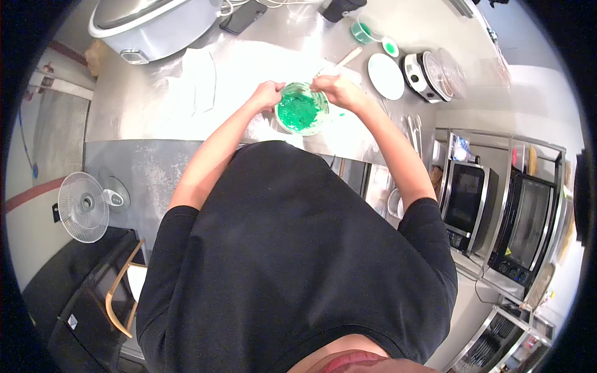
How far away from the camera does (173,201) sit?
0.812 ft

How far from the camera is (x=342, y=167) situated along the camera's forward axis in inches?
45.72

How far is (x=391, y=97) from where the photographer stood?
24.30 inches

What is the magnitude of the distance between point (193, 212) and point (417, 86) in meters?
0.954

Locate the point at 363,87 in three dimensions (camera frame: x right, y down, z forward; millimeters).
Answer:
(240, -415, 596)

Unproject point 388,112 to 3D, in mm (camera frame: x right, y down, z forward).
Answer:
(357, -343, 645)

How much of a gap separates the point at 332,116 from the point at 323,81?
266 mm

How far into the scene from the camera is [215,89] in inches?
17.07

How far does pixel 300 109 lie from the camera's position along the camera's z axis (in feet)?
1.681

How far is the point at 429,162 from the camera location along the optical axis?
2.859 feet

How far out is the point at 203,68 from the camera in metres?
0.393

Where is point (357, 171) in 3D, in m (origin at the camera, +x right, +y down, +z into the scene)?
(0.511, -0.237, 1.600)

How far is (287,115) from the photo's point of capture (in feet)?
1.668

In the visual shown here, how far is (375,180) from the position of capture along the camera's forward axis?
4.352 ft

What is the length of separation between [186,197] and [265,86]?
28.7 centimetres
